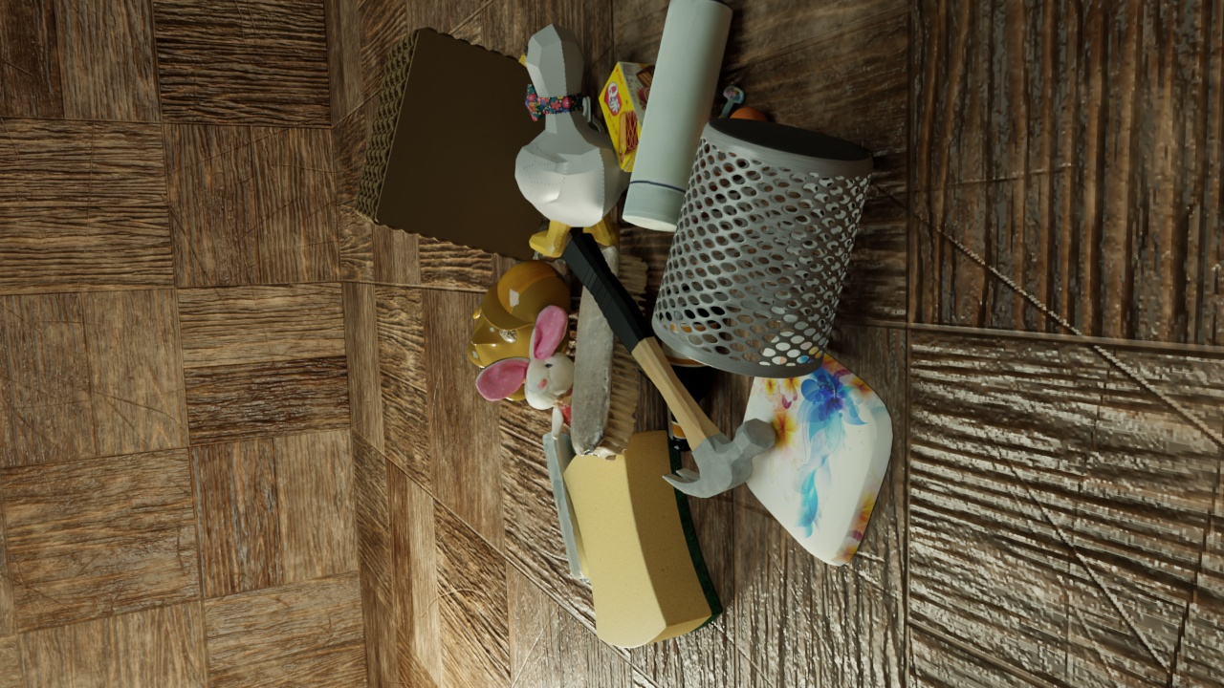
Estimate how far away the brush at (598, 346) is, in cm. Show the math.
Edges: (613, 248), (601, 457)
Physical size across the view ≈ 25.1 cm
Size in the image = √((613 - 601)² + (457 - 248)²) = 209 px
Focal length ≈ 880 px
Distance = focal length · physical size / size in the image = 880 · 25.1 / 209 = 105.7 cm
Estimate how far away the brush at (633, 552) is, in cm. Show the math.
Edges: (633, 434), (689, 632)
Physical size across the view ≈ 25.6 cm
Size in the image = √((689 - 633)² + (632 - 434)²) = 206 px
Distance = focal length · physical size / size in the image = 880 · 25.6 / 206 = 109.4 cm
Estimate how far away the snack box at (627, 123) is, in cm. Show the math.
Edges: (647, 64), (623, 170)
Physical size across the view ≈ 12.1 cm
Size in the image = √((647 - 623)² + (170 - 64)²) = 109 px
Distance = focal length · physical size / size in the image = 880 · 12.1 / 109 = 97.7 cm
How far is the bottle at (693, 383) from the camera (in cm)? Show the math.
Edges: (668, 344), (676, 449)
Physical size across the view ≈ 11.7 cm
Size in the image = √((676 - 668)² + (449 - 344)²) = 105 px
Distance = focal length · physical size / size in the image = 880 · 11.7 / 105 = 98.1 cm
